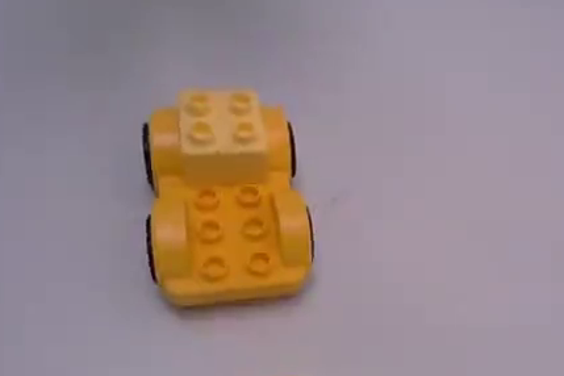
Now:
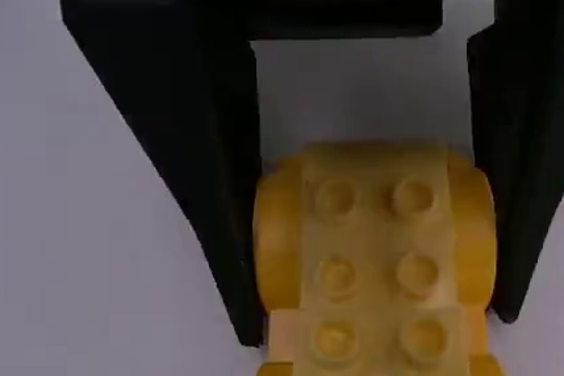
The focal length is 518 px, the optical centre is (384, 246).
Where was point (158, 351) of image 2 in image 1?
[52, 244]
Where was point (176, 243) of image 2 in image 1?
[68, 185]
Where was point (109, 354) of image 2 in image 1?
[15, 247]
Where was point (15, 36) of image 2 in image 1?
out of view
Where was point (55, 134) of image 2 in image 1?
out of view
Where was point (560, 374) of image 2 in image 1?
[326, 249]
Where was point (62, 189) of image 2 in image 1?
out of view
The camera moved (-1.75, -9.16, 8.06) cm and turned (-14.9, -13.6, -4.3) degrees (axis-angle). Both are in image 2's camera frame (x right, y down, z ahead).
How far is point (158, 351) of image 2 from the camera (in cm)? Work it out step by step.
Match in image 1: (52, 244)
Lens distortion: small
Without the rotation = (52, 244) rotated by (14.9, 13.6, 4.3) degrees = (202, 94)
Shift in y = 94 - 351 = -257 px
Pixels from centre = 94 - 246 = -152 px
Depth = (focal length * move down - pixels from centre * move ahead) / shift = (518 * (-9.16) - (-152) * 8.06) / (-257) = (-4744.88 - (-1225.12)) / (-257) = -3519.76 / (-257) = 13.7 cm
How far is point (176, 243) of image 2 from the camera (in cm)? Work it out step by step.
Match in image 1: (68, 185)
Lens distortion: small
Without the rotation = (68, 185) rotated by (14.9, 13.6, 4.3) degrees = (213, 36)
Shift in y = 36 - 243 = -207 px
Pixels from centre = 36 - 246 = -210 px
Depth = (focal length * move down - pixels from centre * move ahead) / shift = (518 * (-9.16) - (-210) * 8.06) / (-207) = (-4744.88 - (-1692.6)) / (-207) = -3052.28 / (-207) = 14.7 cm
